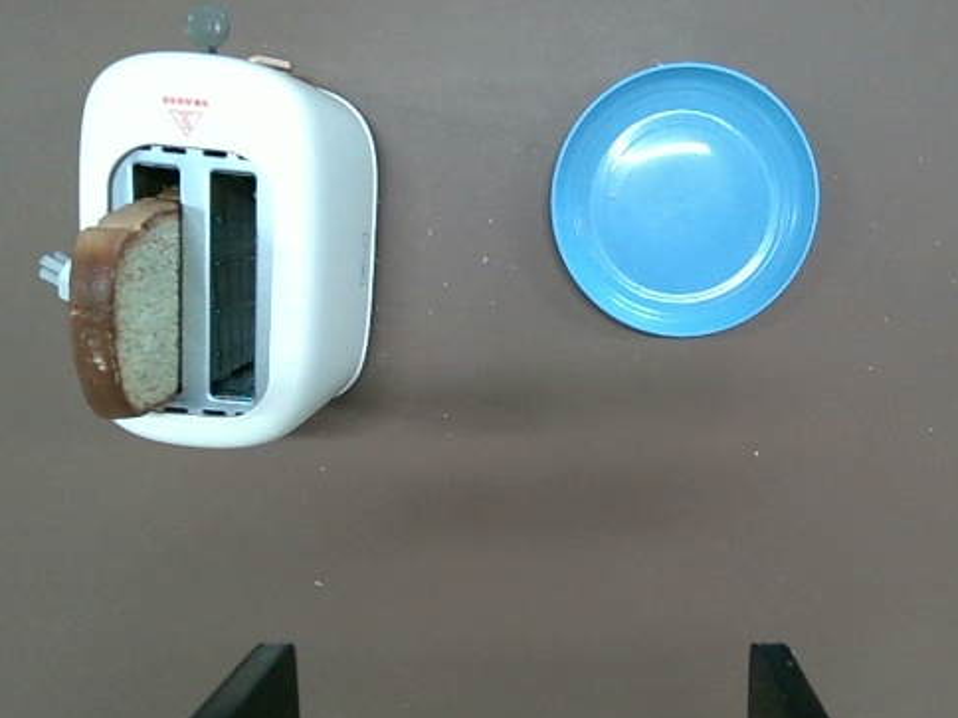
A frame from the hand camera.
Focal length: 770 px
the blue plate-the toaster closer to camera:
the toaster
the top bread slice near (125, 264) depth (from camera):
0.365 meters
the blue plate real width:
0.198 meters
